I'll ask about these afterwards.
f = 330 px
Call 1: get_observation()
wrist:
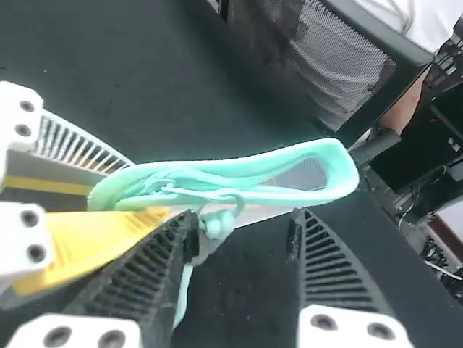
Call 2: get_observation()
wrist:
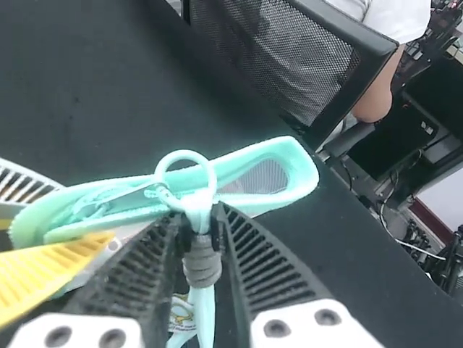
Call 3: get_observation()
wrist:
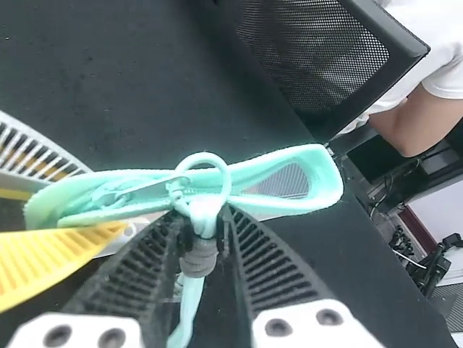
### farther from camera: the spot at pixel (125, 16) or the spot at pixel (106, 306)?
the spot at pixel (125, 16)

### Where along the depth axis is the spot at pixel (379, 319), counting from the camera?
365 millimetres

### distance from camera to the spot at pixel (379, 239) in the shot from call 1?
405 millimetres

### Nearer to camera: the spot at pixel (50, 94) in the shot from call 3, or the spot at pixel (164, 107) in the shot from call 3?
the spot at pixel (50, 94) in the shot from call 3

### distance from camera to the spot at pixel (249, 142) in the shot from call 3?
402 millimetres

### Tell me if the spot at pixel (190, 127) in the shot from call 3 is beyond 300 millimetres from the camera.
yes

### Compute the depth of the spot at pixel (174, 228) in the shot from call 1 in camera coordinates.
115 millimetres

